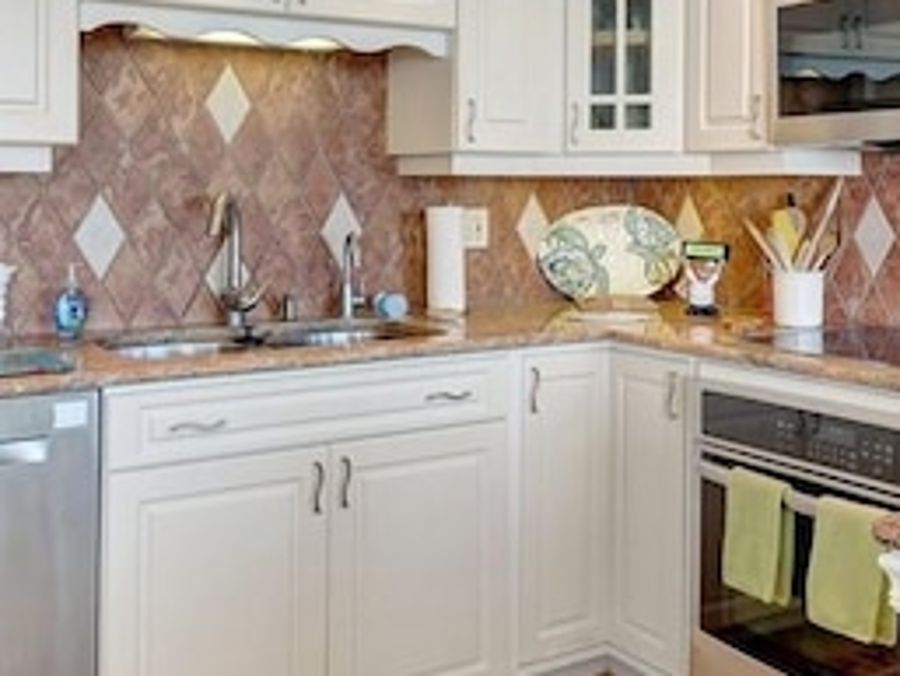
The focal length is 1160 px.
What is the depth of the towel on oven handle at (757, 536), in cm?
256.1
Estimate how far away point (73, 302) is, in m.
2.830
